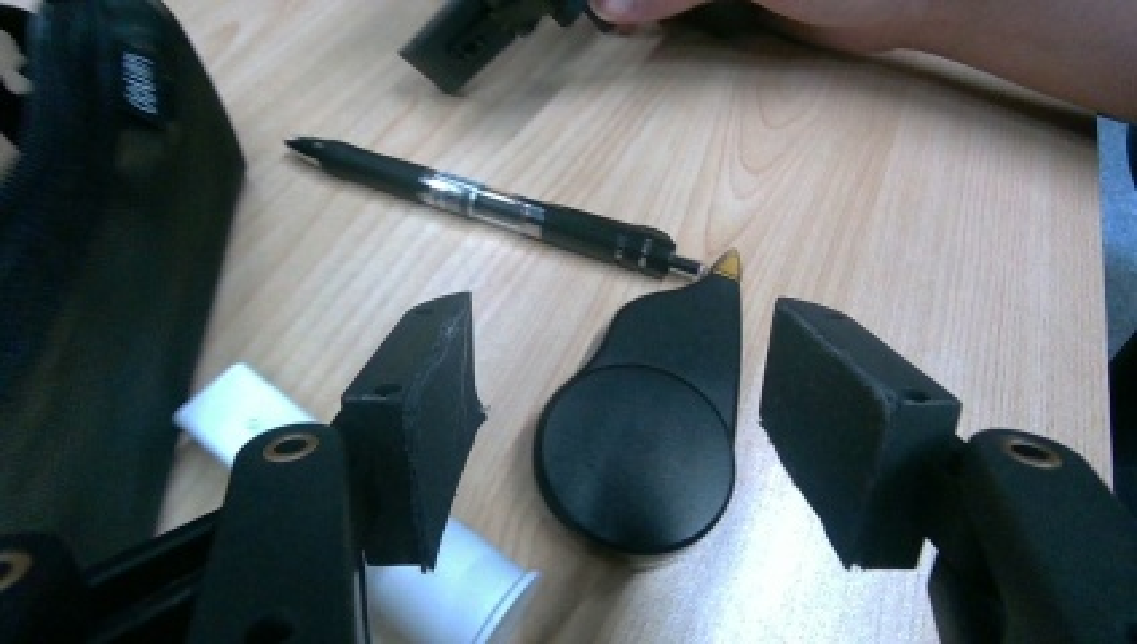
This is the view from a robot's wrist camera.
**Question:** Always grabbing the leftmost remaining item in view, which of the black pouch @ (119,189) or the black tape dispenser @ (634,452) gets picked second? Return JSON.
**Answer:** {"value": "the black tape dispenser"}

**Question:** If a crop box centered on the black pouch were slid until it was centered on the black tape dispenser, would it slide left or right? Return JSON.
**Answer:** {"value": "right"}

